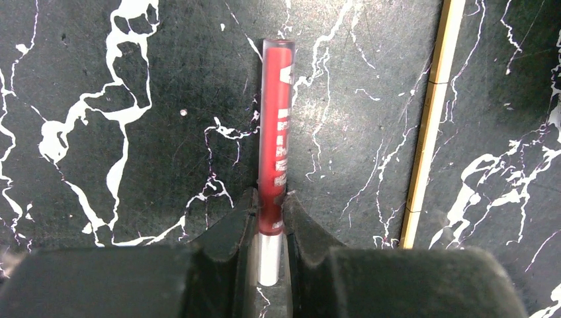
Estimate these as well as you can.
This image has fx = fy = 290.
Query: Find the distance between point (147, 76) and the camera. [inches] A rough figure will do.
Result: 5 in
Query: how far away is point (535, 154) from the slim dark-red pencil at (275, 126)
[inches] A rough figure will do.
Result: 6 in
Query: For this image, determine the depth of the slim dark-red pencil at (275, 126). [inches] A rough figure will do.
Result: 5 in
